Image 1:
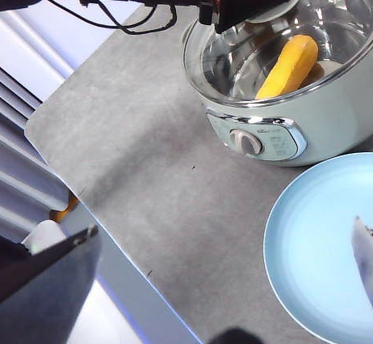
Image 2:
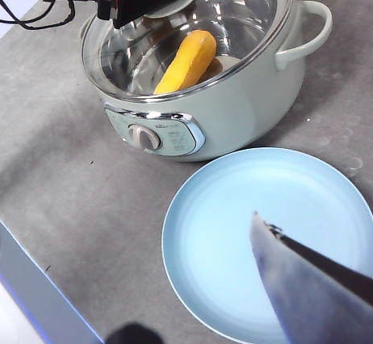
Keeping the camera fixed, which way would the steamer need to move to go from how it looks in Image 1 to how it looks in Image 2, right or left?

Left.

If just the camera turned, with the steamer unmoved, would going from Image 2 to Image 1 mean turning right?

No.

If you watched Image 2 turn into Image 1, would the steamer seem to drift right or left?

Right.

